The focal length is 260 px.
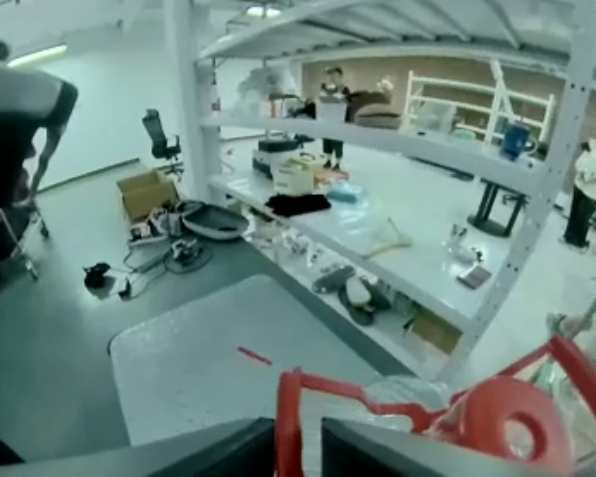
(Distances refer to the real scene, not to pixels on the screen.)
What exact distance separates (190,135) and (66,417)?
1.84m

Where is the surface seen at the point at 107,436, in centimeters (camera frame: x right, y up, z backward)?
(-64.6, -62.4, -57.6)

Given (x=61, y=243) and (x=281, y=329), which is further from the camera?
(x=61, y=243)

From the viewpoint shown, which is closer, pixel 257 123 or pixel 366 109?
pixel 366 109

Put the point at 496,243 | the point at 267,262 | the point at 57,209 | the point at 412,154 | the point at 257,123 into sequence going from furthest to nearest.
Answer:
the point at 57,209
the point at 496,243
the point at 267,262
the point at 257,123
the point at 412,154

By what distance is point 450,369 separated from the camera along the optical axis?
0.72 meters

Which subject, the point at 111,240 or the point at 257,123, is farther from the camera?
the point at 111,240

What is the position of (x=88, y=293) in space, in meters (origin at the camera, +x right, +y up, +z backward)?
(-1.219, -0.265, -1.236)

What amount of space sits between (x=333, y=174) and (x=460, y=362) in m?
1.25

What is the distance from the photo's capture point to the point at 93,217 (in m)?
2.29

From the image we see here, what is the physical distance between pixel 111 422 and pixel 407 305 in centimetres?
136.4

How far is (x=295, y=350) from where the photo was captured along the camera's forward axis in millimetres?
707

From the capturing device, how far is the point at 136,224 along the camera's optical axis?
176.5 centimetres

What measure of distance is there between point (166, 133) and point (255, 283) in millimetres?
5413

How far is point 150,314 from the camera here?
109.9cm

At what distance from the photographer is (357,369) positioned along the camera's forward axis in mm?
650

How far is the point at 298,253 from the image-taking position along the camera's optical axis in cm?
170.4

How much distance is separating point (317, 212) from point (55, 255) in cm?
209.1

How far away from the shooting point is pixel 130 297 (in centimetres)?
120.9

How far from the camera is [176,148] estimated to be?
445.3cm

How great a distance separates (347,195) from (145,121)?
4.25 metres

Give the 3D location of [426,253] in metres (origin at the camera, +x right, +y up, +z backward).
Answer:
(0.498, -0.046, -0.956)

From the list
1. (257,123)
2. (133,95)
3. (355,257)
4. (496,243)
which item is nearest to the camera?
(355,257)
